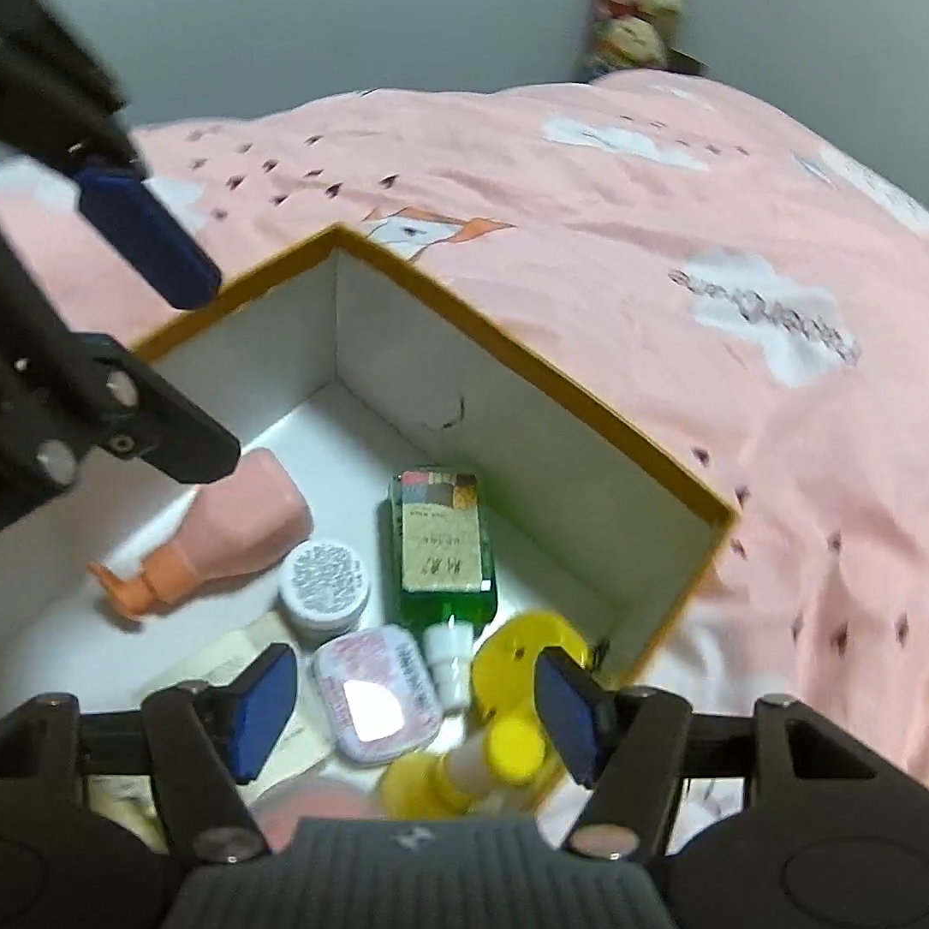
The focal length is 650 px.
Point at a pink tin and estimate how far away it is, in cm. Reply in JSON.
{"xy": [372, 693], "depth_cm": 27.3}
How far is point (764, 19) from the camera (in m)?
1.27
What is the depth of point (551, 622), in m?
0.28
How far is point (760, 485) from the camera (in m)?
0.36
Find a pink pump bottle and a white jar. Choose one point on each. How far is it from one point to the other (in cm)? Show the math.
Pink pump bottle: pixel (250, 522), depth: about 27.7 cm
White jar: pixel (325, 585), depth: about 27.7 cm
Offset across the image: about 4.3 cm
Depth offset = 27.7 - 27.7 = 0.0 cm
Distance = sqrt(offset across the image^2 + depth offset^2) = sqrt(4.3^2 + 0.0^2) = 4.3 cm
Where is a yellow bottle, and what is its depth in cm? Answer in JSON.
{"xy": [470, 769], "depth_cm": 21.2}
